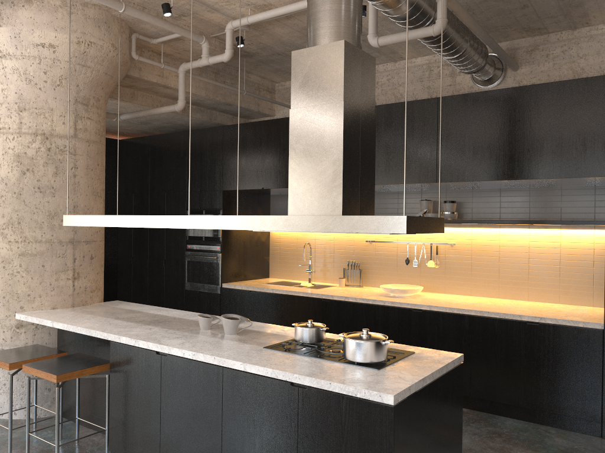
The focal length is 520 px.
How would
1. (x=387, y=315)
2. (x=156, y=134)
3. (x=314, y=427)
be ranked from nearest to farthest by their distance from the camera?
(x=314, y=427), (x=387, y=315), (x=156, y=134)

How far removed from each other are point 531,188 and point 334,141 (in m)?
3.49

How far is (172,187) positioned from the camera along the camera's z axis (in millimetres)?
7406

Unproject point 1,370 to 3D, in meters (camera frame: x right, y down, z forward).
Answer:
(-2.63, 1.26, 4.59)

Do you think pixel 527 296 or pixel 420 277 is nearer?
pixel 527 296

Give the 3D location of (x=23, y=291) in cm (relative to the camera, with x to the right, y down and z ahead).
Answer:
(-244, 57, 458)

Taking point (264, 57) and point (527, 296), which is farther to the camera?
point (264, 57)

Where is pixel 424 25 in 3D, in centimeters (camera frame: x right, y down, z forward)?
(97, -160, 416)

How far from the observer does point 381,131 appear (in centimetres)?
552

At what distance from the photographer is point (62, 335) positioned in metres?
4.64

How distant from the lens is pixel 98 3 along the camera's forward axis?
4.59m

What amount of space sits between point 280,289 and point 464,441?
109 inches

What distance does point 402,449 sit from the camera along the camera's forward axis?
8.25 ft

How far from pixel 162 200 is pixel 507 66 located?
482cm

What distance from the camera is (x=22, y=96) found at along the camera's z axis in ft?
15.0

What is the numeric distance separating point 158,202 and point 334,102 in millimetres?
5156

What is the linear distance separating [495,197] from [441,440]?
3.54m

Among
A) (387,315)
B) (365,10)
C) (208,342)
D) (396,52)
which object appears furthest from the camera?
(396,52)

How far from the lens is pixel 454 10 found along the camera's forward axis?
4133 mm

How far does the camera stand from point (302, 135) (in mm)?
3092

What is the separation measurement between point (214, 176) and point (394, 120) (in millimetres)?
2632

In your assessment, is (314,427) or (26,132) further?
(26,132)

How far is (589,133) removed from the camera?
14.5ft
